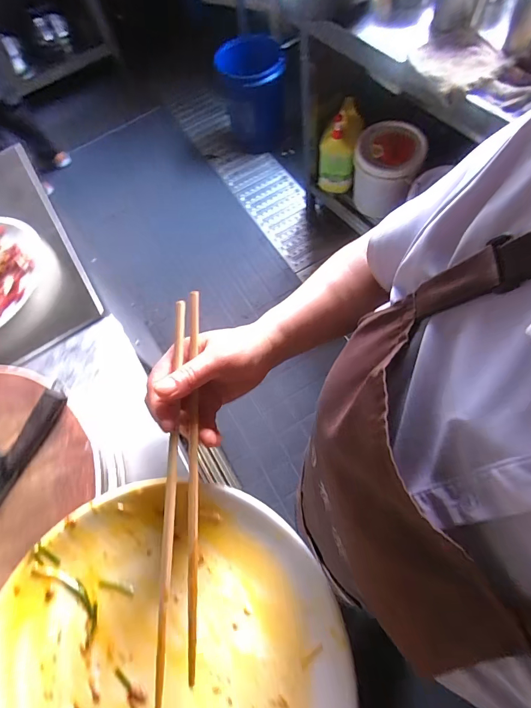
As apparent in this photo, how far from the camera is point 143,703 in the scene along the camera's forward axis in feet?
0.901

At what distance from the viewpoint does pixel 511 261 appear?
0.618ft

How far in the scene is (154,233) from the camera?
2186 mm

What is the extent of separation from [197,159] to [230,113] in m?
0.301

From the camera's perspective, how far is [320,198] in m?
1.781

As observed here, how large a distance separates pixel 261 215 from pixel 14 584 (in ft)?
6.173

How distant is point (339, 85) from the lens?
1449mm

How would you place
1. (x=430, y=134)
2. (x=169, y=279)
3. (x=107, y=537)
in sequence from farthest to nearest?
1. (x=169, y=279)
2. (x=430, y=134)
3. (x=107, y=537)

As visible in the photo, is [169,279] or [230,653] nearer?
[230,653]

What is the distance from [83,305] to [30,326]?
10.9 cm

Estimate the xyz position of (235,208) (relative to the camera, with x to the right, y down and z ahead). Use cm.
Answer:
(-16.9, -81.5, 206.7)

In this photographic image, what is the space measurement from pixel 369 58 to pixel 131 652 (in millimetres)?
1374

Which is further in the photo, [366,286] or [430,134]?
[430,134]

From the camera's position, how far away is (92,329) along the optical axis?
694 mm

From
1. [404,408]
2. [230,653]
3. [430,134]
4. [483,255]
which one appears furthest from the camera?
[430,134]

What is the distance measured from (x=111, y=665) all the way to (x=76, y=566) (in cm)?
8.2

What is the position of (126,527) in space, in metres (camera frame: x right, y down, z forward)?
(-0.127, 0.159, 0.327)

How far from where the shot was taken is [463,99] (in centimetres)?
86.7

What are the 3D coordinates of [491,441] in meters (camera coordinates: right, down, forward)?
(0.112, 0.044, 0.180)

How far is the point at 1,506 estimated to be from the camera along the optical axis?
49.4cm

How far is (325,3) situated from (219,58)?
1.382 meters

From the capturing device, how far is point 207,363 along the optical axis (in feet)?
0.930
